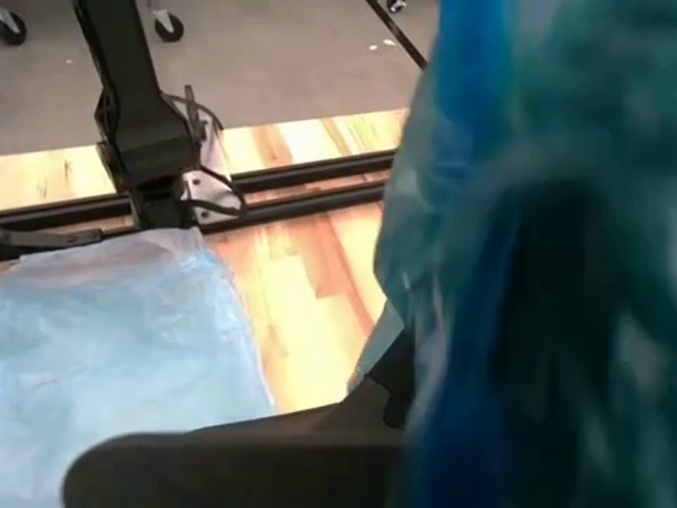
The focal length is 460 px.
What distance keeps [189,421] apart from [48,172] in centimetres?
37.4

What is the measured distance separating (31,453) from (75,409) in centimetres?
4.1

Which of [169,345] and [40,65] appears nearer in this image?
[169,345]

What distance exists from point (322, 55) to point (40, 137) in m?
1.26

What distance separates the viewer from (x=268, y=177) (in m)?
0.61

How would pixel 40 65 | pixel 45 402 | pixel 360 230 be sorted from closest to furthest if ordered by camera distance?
pixel 45 402, pixel 360 230, pixel 40 65

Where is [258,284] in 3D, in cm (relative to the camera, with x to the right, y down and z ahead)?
(-8.7, 3.4, 52.1)

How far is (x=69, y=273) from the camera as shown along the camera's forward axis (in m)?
0.45

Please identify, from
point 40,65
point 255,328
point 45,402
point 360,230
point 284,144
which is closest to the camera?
point 45,402

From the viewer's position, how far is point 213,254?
1.642ft

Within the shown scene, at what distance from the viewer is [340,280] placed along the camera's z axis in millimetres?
535

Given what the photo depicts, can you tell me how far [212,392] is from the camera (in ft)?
1.45

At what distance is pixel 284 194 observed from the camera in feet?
1.97

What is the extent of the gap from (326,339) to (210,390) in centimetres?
12.2

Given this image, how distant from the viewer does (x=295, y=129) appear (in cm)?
69.6

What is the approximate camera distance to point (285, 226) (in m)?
0.58

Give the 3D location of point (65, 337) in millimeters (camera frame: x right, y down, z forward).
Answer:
(-247, 76, 438)

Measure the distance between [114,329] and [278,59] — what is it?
6.613 feet

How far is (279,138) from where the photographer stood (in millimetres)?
678

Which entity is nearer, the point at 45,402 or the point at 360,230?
the point at 45,402

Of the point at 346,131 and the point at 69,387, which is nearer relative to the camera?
the point at 69,387

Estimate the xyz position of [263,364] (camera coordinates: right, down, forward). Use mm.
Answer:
(-74, 110, 463)

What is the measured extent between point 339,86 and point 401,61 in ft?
1.45
